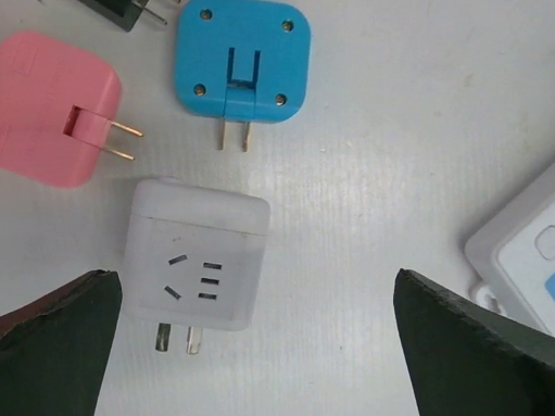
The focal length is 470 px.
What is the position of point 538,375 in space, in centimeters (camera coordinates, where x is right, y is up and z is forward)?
(3.9, -2.5, 7.2)

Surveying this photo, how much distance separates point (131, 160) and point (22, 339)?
156 millimetres

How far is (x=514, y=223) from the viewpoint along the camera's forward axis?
24.6 centimetres

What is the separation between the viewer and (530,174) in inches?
10.73

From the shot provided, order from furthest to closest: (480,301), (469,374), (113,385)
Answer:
(480,301), (113,385), (469,374)

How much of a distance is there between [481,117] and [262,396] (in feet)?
0.64

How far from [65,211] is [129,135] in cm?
4.9

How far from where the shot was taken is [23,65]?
8.24 inches

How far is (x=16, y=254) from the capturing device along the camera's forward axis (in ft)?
0.74

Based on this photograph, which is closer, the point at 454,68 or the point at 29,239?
the point at 29,239

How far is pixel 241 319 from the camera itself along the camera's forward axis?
0.636 feet

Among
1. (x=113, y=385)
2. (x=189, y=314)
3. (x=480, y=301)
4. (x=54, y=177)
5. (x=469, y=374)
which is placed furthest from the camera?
(x=480, y=301)

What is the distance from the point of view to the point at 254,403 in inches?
9.84

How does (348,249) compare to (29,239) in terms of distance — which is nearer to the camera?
(29,239)

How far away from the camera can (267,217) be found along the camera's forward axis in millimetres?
197

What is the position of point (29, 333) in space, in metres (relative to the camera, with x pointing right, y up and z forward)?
(-0.049, -0.025, 0.091)

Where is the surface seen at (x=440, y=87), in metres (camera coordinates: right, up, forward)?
(0.089, 0.066, 0.262)

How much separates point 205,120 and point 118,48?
2.14 inches

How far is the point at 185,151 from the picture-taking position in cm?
23.8

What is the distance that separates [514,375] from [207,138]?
7.47 inches

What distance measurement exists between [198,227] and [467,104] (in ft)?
0.56

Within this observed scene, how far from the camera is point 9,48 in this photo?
0.21 meters

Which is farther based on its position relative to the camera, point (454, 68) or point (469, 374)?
point (454, 68)
